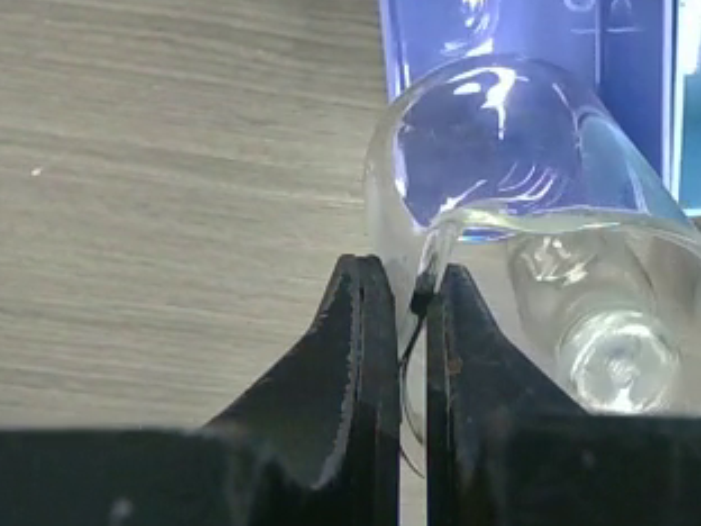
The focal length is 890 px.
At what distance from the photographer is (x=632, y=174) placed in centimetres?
17.1

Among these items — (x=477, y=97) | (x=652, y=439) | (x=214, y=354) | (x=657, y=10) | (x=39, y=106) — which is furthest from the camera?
(x=214, y=354)

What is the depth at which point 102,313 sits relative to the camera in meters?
0.334

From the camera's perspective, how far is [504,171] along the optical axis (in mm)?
188

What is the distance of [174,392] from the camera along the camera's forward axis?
13.75 inches

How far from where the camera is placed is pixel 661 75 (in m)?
0.219

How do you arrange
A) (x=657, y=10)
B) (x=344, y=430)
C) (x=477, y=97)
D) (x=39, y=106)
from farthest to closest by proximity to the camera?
(x=39, y=106) > (x=657, y=10) > (x=477, y=97) > (x=344, y=430)

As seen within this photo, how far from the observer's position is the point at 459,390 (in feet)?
0.292

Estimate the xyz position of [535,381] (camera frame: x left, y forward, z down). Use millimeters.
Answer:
(-19, 91, 12)

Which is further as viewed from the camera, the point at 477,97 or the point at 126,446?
the point at 477,97

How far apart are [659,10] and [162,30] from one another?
0.519 feet

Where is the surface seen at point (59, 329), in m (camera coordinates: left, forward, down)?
(0.106, 0.337, 0.023)

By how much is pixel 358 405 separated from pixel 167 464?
0.052m

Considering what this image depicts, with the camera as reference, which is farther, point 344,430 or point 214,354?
point 214,354

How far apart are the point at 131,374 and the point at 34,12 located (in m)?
0.137

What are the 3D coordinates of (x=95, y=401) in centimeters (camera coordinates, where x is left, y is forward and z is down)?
(9.6, 35.1, 5.1)

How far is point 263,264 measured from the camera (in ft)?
1.064

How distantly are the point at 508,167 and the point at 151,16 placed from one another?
0.495 feet

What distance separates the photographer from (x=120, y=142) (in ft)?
1.000

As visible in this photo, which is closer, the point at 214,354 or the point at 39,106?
the point at 39,106

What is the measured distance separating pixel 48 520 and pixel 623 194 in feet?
0.521

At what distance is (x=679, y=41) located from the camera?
21.3cm

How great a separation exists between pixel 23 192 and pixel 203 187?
6.2cm
